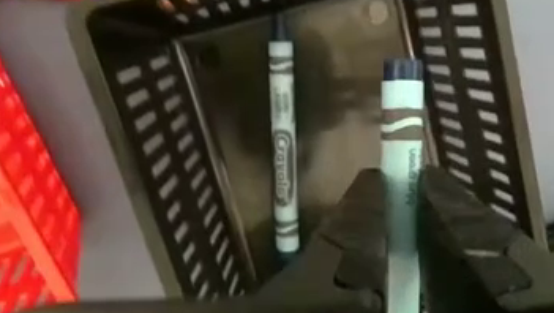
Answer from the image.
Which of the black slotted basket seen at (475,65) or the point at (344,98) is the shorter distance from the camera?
The black slotted basket seen at (475,65)
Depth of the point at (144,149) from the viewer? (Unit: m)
0.146 m
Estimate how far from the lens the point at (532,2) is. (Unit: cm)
18.2 cm
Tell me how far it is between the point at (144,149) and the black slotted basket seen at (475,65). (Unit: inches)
3.9 in
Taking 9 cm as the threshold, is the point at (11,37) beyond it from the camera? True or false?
True
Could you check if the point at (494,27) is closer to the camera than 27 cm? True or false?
True
